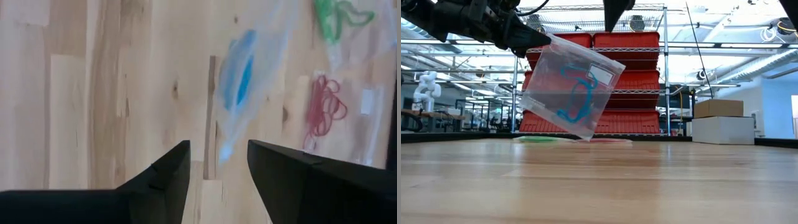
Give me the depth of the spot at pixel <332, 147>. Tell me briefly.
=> 35.9 centimetres from the camera.
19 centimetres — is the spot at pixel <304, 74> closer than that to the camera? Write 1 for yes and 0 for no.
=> 0
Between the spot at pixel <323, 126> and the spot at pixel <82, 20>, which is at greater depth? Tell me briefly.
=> The spot at pixel <323, 126>, by depth.
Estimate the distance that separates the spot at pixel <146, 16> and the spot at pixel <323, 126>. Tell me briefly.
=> Roughly 34.3 centimetres.
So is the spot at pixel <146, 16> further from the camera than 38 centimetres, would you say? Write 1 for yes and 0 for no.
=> 0
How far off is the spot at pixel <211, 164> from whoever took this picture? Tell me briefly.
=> Roughly 32.2 centimetres.
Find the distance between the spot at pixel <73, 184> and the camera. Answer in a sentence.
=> That's 28.8 centimetres.
